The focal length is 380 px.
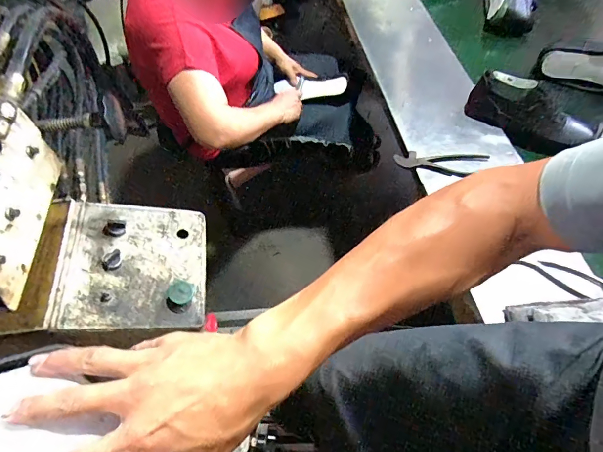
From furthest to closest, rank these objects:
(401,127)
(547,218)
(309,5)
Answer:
(309,5) → (401,127) → (547,218)

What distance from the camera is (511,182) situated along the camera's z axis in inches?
11.25

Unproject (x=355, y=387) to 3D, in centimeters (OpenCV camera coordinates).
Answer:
(7.7, 23.0, 54.6)

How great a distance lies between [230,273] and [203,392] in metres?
1.31

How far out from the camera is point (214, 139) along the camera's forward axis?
879 mm

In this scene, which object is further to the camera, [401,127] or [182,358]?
[401,127]

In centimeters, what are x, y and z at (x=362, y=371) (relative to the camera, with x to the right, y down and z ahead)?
(8.7, 20.6, 54.3)

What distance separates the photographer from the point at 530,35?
120.4cm

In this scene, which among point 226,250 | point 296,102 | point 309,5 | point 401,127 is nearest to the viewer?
point 401,127

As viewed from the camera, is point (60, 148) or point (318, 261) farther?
point (318, 261)

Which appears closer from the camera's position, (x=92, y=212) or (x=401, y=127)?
(x=92, y=212)

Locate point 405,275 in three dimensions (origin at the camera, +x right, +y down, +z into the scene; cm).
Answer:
(7.7, 3.7, 28.4)

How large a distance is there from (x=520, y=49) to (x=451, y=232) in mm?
1287

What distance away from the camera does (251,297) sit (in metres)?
1.60

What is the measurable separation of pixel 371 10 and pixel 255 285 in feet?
3.71

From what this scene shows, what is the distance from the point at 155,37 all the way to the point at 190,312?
61.4 cm

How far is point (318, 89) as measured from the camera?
3.816 feet

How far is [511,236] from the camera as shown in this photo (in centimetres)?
28.6

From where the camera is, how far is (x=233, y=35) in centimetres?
97.8

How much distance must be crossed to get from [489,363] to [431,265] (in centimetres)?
29.5

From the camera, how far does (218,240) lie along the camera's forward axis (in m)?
1.51

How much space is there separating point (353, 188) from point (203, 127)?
0.62 metres

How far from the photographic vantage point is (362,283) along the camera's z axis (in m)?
0.29
